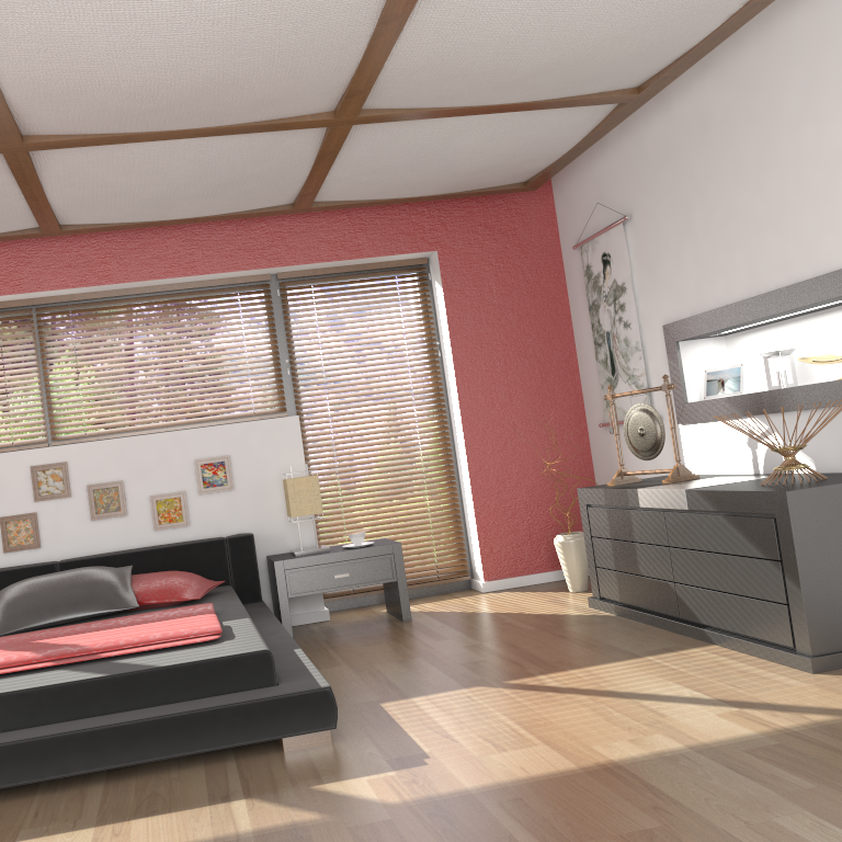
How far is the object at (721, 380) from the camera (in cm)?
472.3
